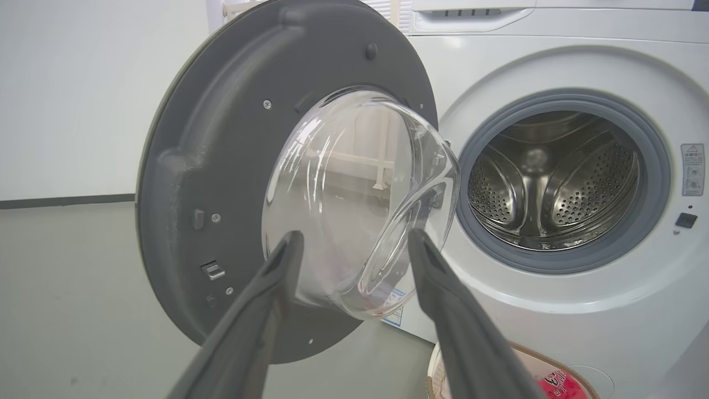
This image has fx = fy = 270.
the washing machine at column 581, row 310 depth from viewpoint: 547 millimetres
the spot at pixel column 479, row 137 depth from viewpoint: 563 millimetres
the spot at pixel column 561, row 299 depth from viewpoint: 574 millimetres
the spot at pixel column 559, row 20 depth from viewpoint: 425 millimetres
